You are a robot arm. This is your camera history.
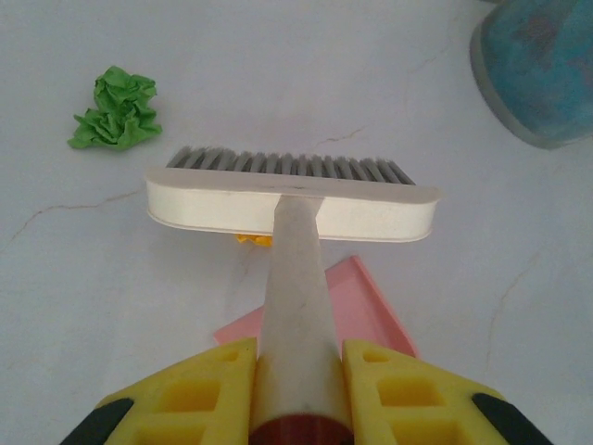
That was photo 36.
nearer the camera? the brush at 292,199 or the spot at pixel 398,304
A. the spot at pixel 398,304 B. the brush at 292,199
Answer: B
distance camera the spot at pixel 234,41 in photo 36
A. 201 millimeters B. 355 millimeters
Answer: B
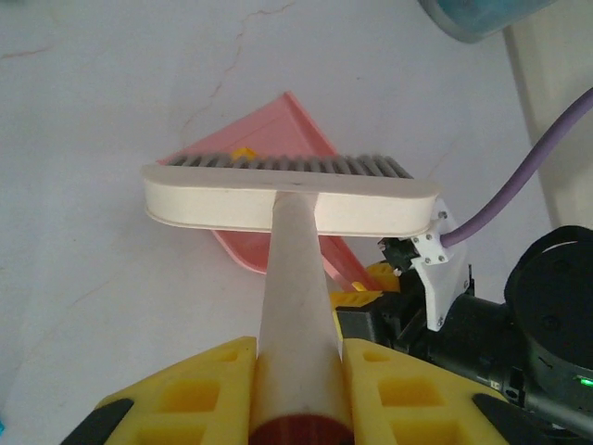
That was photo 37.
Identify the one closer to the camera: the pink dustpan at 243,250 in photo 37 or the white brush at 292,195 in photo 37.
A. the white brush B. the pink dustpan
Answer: A
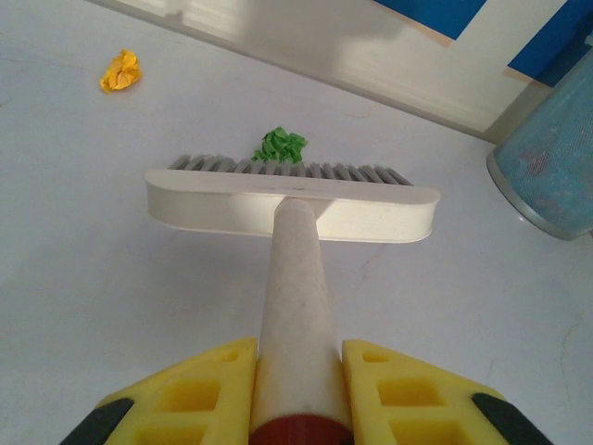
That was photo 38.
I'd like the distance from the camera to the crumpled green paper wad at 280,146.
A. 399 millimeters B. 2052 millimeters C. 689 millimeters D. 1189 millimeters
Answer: A
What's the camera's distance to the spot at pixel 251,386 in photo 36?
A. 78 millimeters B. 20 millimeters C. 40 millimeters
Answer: A
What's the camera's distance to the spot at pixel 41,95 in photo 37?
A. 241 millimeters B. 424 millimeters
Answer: A
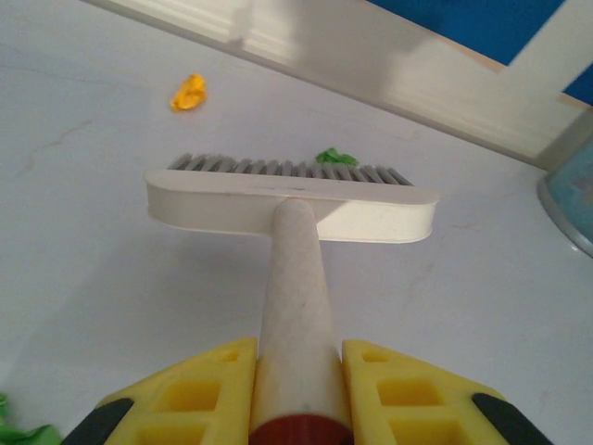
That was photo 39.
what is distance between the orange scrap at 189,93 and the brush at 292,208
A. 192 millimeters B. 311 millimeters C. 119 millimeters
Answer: B
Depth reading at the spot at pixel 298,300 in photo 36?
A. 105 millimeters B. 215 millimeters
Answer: A
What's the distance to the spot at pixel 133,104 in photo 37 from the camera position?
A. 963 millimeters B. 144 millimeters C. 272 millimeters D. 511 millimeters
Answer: C
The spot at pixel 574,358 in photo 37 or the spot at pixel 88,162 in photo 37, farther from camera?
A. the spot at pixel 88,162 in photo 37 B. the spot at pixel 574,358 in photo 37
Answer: A
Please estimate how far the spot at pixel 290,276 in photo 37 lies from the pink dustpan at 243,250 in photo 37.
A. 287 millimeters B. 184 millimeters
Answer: B
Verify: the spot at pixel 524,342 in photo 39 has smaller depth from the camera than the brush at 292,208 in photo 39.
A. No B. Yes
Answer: A
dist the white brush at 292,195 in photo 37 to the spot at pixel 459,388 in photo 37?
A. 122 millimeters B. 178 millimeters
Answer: A
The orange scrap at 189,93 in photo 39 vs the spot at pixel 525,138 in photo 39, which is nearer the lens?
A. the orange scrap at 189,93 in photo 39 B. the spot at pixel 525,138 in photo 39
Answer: A
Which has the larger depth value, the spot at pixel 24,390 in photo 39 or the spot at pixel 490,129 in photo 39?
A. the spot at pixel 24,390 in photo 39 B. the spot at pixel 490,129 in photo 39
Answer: B
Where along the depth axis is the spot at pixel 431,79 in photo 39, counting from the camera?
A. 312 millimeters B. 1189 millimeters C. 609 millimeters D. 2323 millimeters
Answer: C
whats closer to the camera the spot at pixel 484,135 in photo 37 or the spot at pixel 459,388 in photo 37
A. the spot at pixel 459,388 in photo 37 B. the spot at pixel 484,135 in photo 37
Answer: A
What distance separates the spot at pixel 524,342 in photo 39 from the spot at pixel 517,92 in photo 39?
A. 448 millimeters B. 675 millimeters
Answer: A
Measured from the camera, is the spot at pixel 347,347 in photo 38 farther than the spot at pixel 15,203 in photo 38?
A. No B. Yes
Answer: A
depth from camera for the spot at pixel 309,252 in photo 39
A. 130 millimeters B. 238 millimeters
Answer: A
